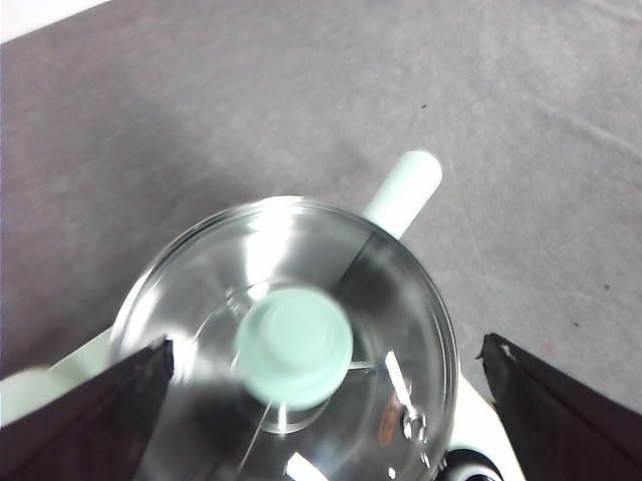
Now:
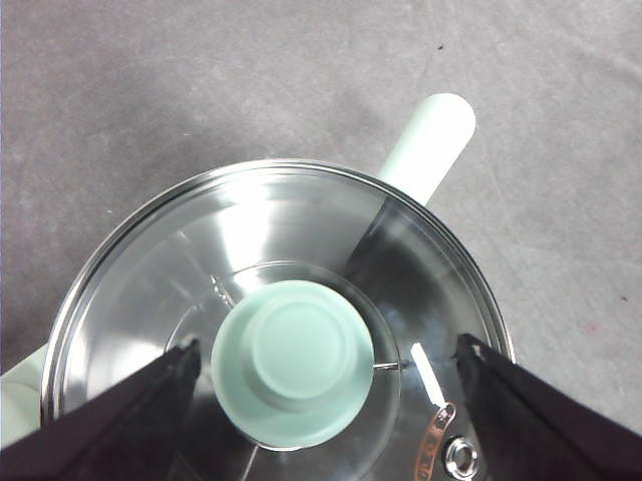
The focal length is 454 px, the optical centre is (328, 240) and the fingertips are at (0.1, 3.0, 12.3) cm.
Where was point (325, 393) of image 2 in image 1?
[317, 364]
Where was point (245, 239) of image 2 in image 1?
[259, 260]
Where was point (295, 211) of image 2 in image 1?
[298, 240]
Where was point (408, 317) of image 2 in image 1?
[385, 326]
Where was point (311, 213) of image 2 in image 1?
[311, 242]
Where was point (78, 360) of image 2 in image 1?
[131, 346]
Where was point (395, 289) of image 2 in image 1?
[376, 305]
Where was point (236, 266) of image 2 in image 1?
[250, 281]
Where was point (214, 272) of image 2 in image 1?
[232, 285]
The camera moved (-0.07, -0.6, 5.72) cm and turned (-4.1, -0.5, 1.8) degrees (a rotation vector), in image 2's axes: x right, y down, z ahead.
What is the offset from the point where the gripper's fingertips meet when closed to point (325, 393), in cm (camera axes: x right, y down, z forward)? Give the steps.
In image 1: (317, 364)
Lens distortion: small
Without the rotation = (317, 364) rotated by (4.1, 0.5, -1.8) degrees = (324, 330)
Parallax in y = 330 - 393 = -63 px
Pixels from centre = 330 - 240 = 90 px
Depth = (focal length * move down - pixels from centre * move ahead) / parallax = (454 * (-0.6) - 90 * 5.72) / (-63) = (-272.4 - 514.8) / (-63) = -787.2 / (-63) = 12.5 cm
Right of the camera = (x - centre x) * depth / focal length = (325 - 328) * 12.5 / 454 = -0.1 cm
Down from the camera = (y - centre y) * depth / focal length = (393 - 240) * 12.5 / 454 = 4.2 cm
Offset = (right, down, depth) - fingertips = (-0.1, 4.2, 12.5) - (0.1, 3.0, 12.3) = (-0.2, 1.2, 0.2) cm
Between the fingers? maybe
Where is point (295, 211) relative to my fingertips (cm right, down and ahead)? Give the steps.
In image 1: (298, 240)
Lens distortion: small
Without the rotation = (298, 240) rotated by (4.1, 0.5, -1.8) degrees = (301, 208)
Parallax in x = 301 - 295 = 6 px, too small to triangulate
Depth ≈ 17.8 cm
Right of the camera = (x - centre x) * depth / focal length = (295 - 328) * 17.8 / 454 = -1.3 cm
Down from the camera = (y - centre y) * depth / focal length = (211 - 240) * 17.8 / 454 = -1.1 cm
Offset = (right, down, depth) - fingertips = (-1.3, -1.1, 17.8) - (0.1, 3.0, 12.3) = (-1.4, -4.1, 5.5) cm
Between the fingers? no
